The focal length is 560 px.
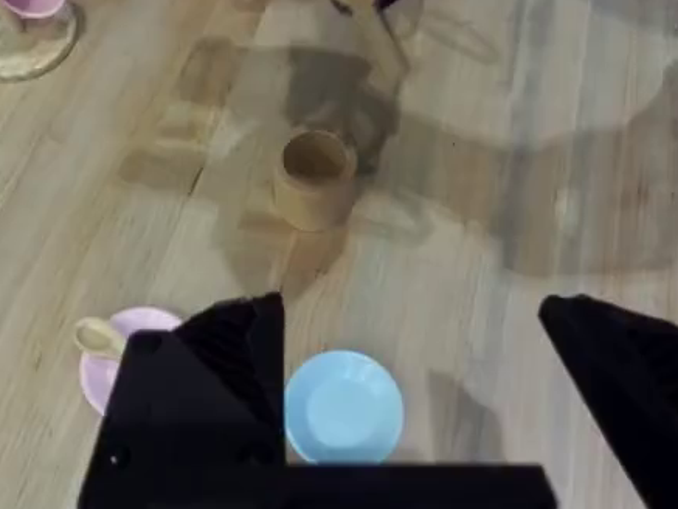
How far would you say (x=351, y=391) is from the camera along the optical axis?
373 millimetres

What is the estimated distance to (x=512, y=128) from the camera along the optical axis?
1.563 ft

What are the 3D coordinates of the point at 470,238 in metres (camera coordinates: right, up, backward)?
(0.097, 0.012, -0.433)

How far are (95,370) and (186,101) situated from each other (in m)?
0.233

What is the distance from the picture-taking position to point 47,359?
1.221ft

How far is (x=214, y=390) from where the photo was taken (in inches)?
5.45

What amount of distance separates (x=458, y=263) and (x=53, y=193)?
31.4cm

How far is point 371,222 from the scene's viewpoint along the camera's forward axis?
0.432m

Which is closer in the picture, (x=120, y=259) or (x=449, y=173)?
(x=120, y=259)

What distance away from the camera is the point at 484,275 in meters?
0.421

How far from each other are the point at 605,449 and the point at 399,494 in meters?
0.327

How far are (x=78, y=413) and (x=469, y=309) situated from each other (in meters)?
0.277

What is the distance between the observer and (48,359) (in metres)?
0.372

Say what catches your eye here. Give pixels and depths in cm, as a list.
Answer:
- light-blue plate [343, 408]: 36.9 cm

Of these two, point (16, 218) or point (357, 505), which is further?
point (16, 218)

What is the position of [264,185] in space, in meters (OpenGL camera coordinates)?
(-0.059, 0.054, -0.439)

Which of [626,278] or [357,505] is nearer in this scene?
[357,505]

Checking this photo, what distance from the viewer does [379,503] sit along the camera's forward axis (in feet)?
0.337
